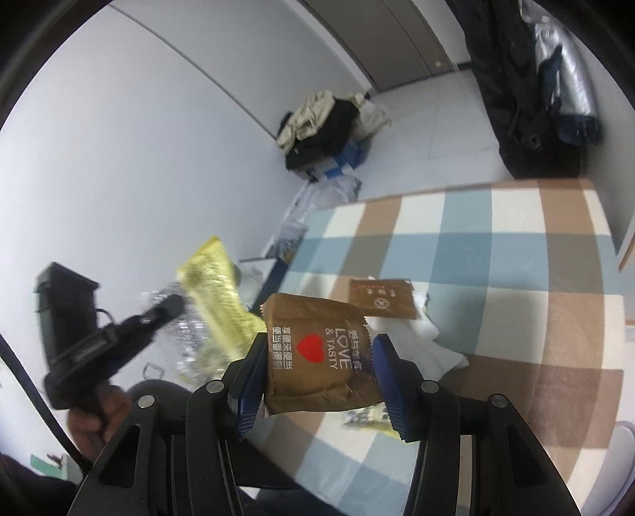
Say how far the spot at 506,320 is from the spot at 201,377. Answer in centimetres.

26.5 cm

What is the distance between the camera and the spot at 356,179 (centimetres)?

113.5 cm

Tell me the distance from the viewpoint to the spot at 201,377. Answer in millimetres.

179 mm

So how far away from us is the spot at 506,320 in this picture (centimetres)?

16.4 cm

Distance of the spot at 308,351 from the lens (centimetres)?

10.5 cm

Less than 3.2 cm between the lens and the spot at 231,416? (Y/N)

N

